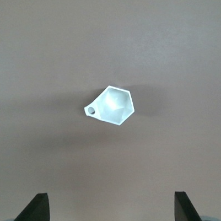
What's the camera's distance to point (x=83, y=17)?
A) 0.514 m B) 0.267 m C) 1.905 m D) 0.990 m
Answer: A)
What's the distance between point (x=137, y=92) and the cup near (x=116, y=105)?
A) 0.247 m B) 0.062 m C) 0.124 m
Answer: B)
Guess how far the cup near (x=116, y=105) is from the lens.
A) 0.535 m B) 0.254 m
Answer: A)
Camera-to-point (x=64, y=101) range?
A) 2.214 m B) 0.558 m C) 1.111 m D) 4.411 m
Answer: B)
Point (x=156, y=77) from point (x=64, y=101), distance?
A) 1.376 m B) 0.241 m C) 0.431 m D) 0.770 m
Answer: B)
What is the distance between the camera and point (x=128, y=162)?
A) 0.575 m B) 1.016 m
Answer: A)
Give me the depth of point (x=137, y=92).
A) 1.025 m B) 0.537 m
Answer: B)
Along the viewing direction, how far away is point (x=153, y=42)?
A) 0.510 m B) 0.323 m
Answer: A)
